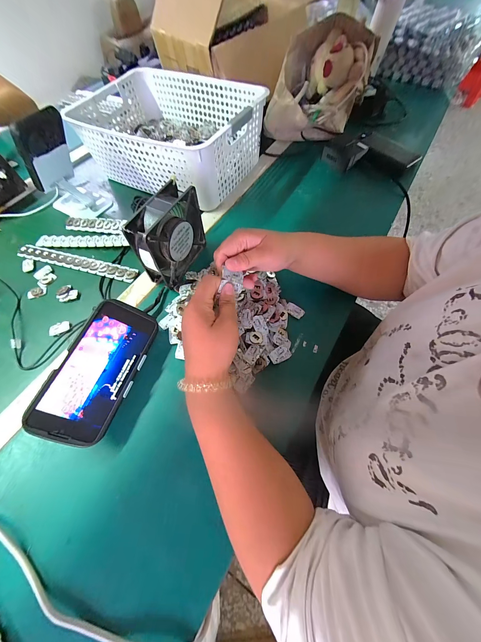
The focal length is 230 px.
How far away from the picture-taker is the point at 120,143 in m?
0.429

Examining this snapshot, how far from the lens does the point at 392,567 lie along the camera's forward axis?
0.138 m

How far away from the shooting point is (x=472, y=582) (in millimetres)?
107

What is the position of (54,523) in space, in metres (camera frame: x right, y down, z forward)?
(-0.208, 0.226, 0.258)

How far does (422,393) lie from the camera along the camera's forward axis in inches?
8.08

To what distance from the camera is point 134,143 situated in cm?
40.9

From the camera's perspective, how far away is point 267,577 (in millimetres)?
188

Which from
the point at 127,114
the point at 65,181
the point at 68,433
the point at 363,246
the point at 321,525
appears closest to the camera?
the point at 321,525

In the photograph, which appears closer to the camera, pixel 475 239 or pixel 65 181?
pixel 475 239

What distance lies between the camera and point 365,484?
20.6 cm

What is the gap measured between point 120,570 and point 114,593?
1.6cm

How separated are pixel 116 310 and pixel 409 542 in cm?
35.9

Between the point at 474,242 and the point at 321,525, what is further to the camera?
the point at 474,242

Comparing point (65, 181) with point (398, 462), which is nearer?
point (398, 462)

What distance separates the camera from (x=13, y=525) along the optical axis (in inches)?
10.02

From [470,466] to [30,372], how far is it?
50.0 cm

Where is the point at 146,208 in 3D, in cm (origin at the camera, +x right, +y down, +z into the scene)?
(-12.8, -15.4, 31.5)

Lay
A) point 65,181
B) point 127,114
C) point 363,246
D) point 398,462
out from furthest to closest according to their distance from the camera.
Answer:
point 127,114
point 65,181
point 363,246
point 398,462

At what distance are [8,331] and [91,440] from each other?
26.8 cm

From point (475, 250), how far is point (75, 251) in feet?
1.955

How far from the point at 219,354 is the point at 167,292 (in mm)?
202

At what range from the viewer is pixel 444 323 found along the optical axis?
0.750 ft

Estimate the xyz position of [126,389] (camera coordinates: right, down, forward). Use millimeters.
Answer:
(-148, 89, 299)
